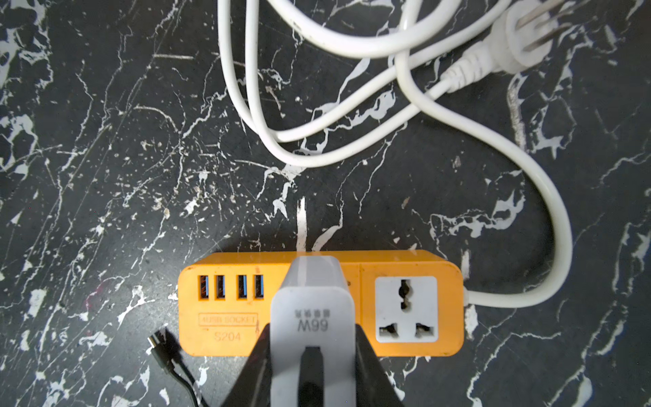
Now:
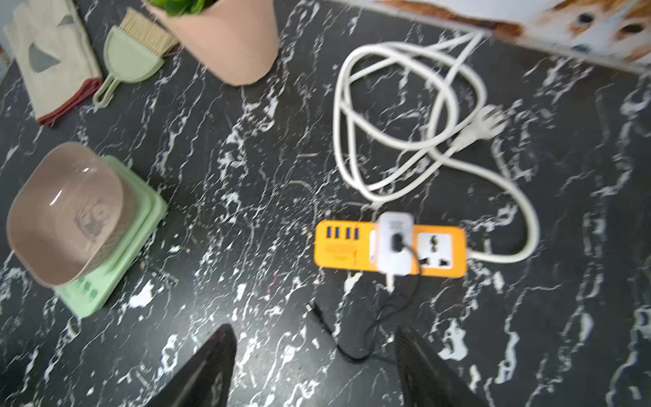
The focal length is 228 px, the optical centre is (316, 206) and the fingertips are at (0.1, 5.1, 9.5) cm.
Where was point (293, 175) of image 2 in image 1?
[142, 95]
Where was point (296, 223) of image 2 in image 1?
[143, 188]
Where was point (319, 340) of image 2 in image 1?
[171, 392]
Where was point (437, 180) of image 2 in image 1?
[403, 136]
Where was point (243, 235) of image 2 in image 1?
[42, 201]
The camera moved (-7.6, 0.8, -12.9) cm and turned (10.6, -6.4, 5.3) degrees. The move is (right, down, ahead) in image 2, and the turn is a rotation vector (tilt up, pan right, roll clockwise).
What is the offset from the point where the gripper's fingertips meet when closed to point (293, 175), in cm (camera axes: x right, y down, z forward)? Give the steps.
In image 1: (142, 95)
Lens distortion: small
Corrected for the turn = (142, 95) rotated by (-10.6, 6.4, -5.3) degrees = (182, 162)
Disparity in x = 182 − 293 = -111 px
Pixels from centre = 182 − 316 = -134 px
Depth = (focal length × move right − pixels from centre × move ahead) ÷ disparity = (228 × (-7.6) − (-134) × (-12.9)) ÷ (-111) = (-1732.8 − 1728.6) ÷ (-111) = -3461.4 ÷ (-111) = 31.2 cm
Right of the camera ≈ -3.1 cm
Down from the camera ≈ -3.9 cm
From the fingertips = (right, down, depth) − fingertips = (-3.1, -3.9, 31.2) − (0.1, 5.1, 9.5) = (-3.2, -9.0, 21.7) cm
If I closed now, would that point be between the fingertips? no
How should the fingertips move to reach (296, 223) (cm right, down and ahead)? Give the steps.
In image 1: (143, 188)
Lens distortion: small
Corrected for the turn = (143, 188) rotated by (-10.6, 6.4, -5.3) degrees = (180, 244)
Disparity in x = 180 − 296 = -116 px
Pixels from centre = 180 − 316 = -136 px
Depth = (focal length × move right − pixels from centre × move ahead) ÷ disparity = (228 × (-7.6) − (-136) × (-12.9)) ÷ (-116) = (-1732.8 − 1754.4) ÷ (-116) = -3487.2 ÷ (-116) = 30.1 cm
Right of the camera = (x − centre x) × depth ÷ focal length = (296 − 316) × 30.1 ÷ 228 = -2.6 cm
Down from the camera = (y − centre y) × depth ÷ focal length = (223 − 206) × 30.1 ÷ 228 = 2.2 cm
From the fingertips = (right, down, depth) − fingertips = (-2.6, 2.2, 30.1) − (0.1, 5.1, 9.5) = (-2.7, -2.9, 20.6) cm
If I closed now, would that point be between the fingertips? no
